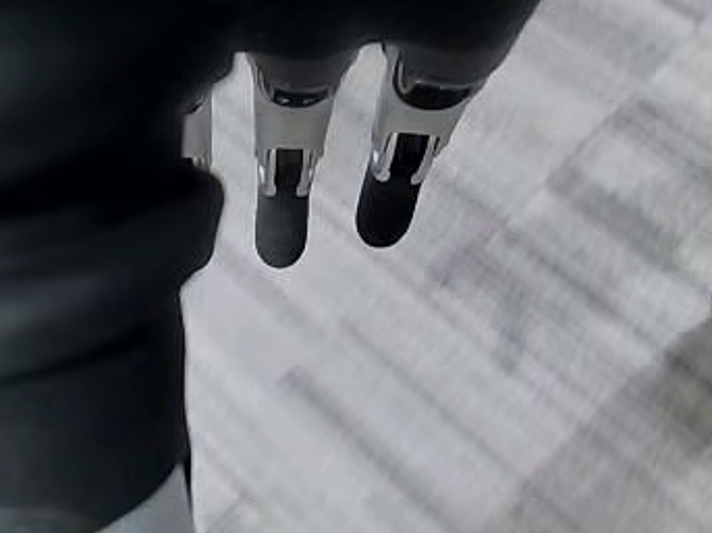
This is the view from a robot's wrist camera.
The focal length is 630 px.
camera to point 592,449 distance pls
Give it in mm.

530 millimetres

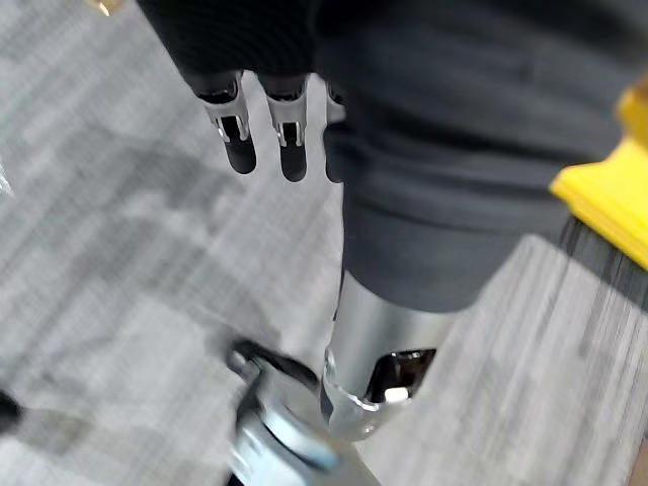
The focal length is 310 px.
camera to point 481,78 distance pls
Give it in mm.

56 millimetres

